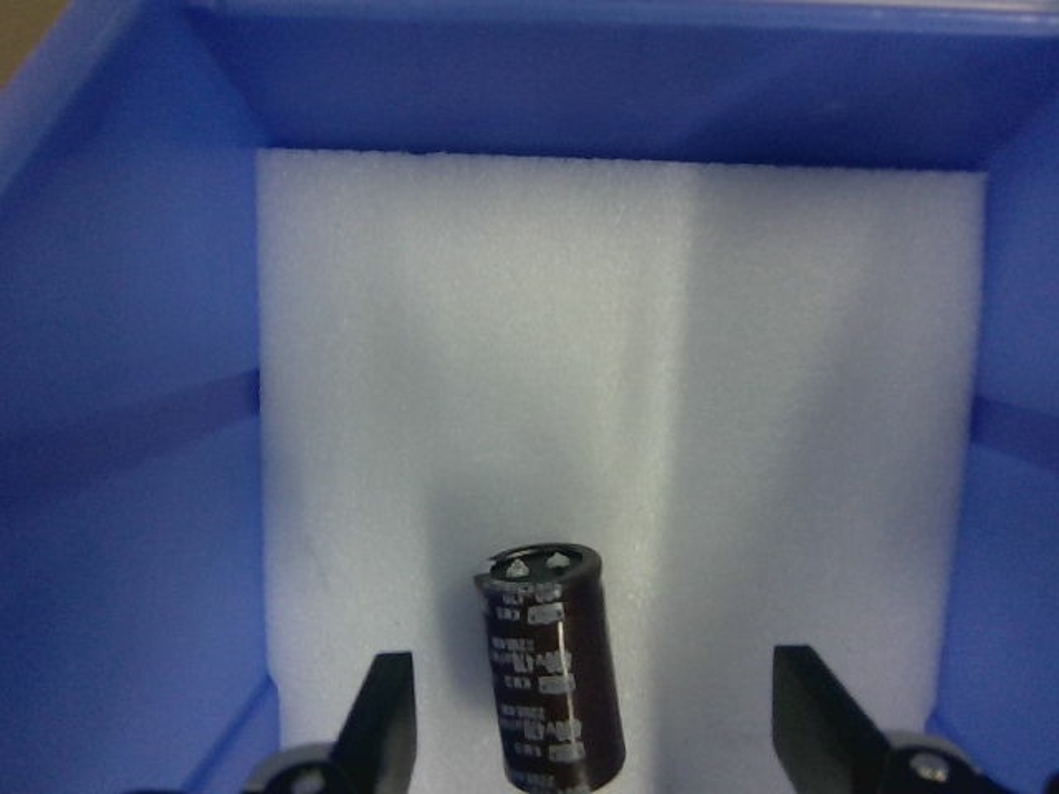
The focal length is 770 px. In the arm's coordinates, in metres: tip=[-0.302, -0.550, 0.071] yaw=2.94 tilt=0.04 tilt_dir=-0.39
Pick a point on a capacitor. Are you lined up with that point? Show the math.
Capacitor: pixel (541, 591)
Going straight down, the gripper lands at: (587, 628)
Offset right in the picture: about -0.011 m
Offset up in the picture: about 0.010 m
Picture right, in the arm's axes = (cos(yaw), sin(yaw)) = (cos(2.94), sin(2.94)) = (-0.980, 0.200)
Picture up, in the arm's axes = (-sin(yaw), cos(yaw)) = (-0.200, -0.980)
Move = offset right * picture right + offset up * picture up = -0.011 * (-0.980, 0.200) + 0.010 * (-0.200, -0.980) = (0.009, -0.012) m
New position = tip + move = (-0.302, -0.550) + (0.009, -0.012) = (-0.293, -0.562) m
Distance to move = sqrt(0.009^2 + (-0.012)^2) = 0.015 m
Lined up (within 0.02 m)? 0.015 < 0.02, so yes
